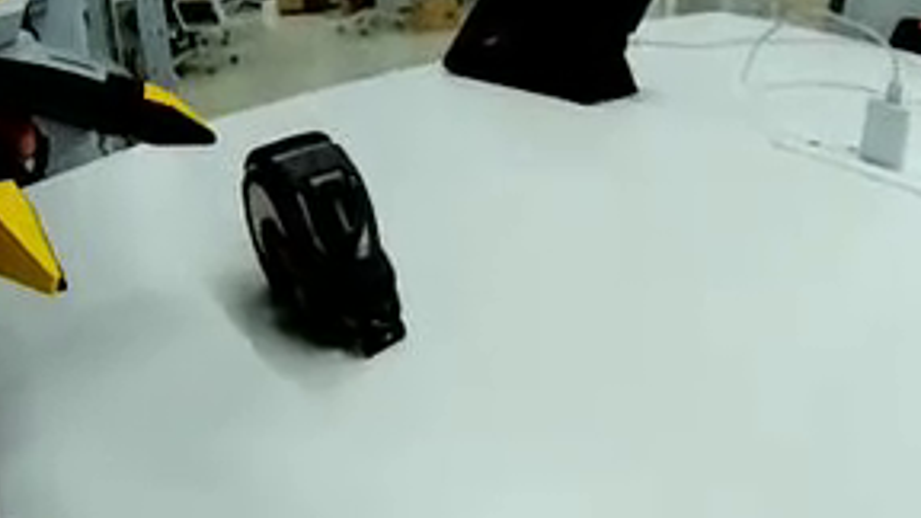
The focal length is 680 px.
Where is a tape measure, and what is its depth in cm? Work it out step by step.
Pixel: (324, 244)
Opposite edges: (284, 137), (351, 347)
Apparent size = √((351 − 284)² + (347 − 137)²) = 220 px
Actual size ≈ 10.4 cm
Depth = focal length × actual size / apparent size = 680 × 10.4 / 220 = 32.1 cm
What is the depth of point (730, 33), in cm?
96.4
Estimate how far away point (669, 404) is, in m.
0.27
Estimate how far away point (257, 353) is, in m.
0.30
